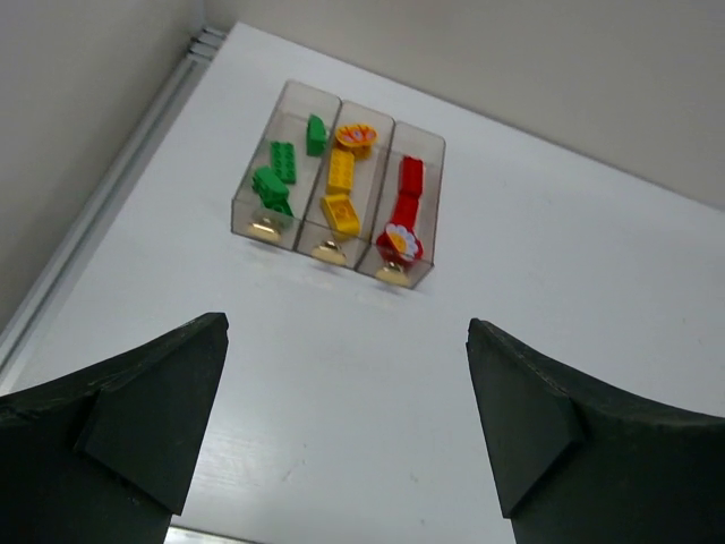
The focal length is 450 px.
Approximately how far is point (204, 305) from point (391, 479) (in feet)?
0.88

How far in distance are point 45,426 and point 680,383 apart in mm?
756

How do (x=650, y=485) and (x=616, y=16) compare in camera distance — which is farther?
(x=616, y=16)

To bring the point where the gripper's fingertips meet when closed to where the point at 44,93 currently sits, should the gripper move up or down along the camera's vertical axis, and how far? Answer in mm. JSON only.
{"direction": "up", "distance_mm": 185}

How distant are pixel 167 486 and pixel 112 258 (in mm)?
436

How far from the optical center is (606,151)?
808mm

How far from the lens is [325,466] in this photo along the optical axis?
44.0 cm

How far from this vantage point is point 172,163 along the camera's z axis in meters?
0.55

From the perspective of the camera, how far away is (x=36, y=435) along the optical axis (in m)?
0.06

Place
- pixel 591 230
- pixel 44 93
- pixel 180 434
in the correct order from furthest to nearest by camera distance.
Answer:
pixel 591 230
pixel 44 93
pixel 180 434

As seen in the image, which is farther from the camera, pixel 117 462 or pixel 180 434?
pixel 180 434

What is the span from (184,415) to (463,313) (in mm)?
491

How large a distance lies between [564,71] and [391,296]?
0.47 metres

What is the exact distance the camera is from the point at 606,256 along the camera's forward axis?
0.70 meters

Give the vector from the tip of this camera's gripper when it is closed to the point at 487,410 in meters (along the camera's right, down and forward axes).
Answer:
(0.041, 0.021, -0.025)

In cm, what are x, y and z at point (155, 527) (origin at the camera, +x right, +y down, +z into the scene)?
(-4.7, 5.7, 10.0)

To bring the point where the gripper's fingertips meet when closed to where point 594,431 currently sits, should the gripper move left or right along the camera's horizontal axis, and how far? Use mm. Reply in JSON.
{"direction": "right", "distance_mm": 41}

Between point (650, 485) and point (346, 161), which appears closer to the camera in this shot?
point (650, 485)

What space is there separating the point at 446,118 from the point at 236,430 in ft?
1.93

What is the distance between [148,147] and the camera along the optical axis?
571mm

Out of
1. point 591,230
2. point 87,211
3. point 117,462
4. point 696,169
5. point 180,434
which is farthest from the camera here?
point 696,169

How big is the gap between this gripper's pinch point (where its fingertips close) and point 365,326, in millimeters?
377

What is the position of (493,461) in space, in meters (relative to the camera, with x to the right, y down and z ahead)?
(0.035, 0.050, 0.119)

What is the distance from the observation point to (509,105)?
2.517 feet

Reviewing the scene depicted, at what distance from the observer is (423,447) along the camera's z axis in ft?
1.56

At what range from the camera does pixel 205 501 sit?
39.7cm

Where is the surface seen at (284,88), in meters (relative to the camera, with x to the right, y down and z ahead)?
(-0.106, -0.256, 0.606)
